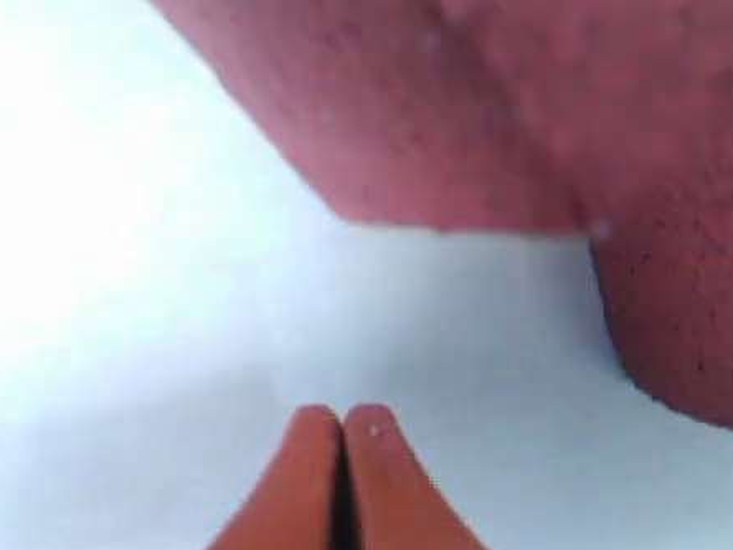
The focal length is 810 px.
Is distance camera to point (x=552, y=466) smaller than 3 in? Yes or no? no
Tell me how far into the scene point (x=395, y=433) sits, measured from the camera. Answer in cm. 10.6 cm
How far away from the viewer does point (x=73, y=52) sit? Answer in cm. 12.8 cm
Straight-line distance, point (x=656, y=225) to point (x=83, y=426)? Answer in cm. 10.7 cm
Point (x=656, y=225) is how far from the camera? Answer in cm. 15.2 cm
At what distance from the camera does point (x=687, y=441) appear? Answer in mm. 191 mm
